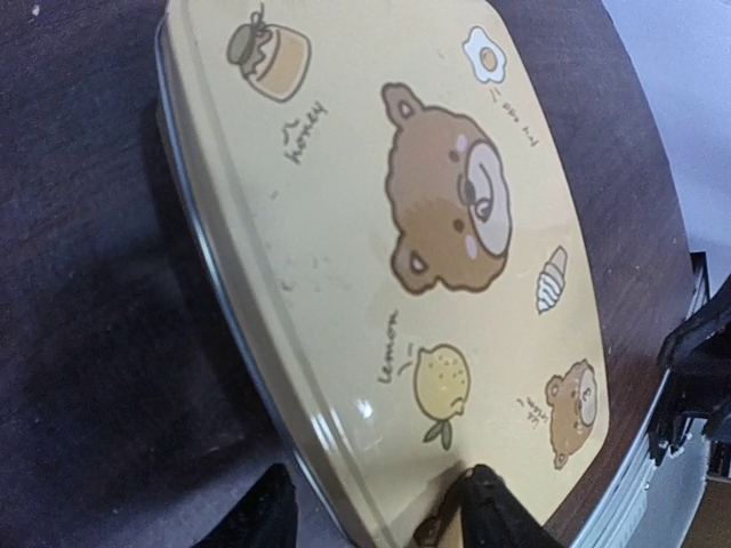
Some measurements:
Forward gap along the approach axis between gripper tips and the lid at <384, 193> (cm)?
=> roughly 2.2 cm
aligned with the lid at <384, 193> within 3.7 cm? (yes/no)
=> no
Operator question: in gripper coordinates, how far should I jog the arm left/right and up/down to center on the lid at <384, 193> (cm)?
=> 0.1 cm right, 7.1 cm up
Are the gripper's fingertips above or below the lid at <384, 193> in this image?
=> below
